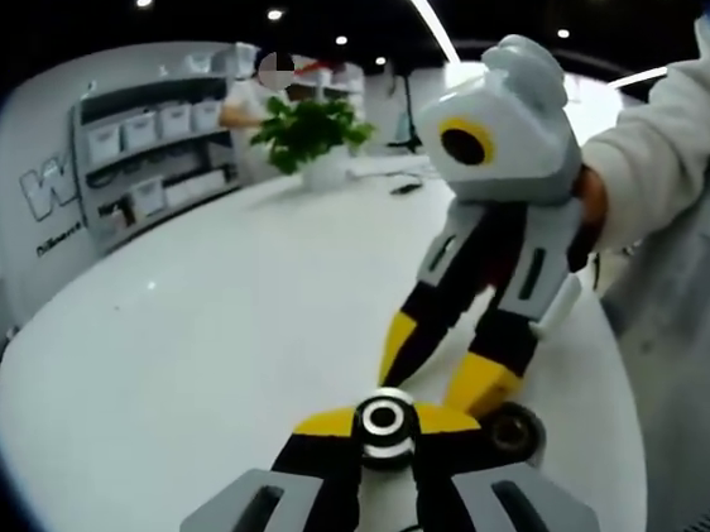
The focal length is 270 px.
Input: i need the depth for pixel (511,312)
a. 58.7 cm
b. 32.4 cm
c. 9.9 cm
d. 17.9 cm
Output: c
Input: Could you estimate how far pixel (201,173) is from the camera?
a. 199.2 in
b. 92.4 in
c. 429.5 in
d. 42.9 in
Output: b
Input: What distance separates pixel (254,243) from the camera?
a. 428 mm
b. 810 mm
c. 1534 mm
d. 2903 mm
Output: a
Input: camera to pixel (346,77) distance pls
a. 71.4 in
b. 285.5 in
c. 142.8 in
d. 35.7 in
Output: c
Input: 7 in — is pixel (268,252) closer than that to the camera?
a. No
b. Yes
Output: a
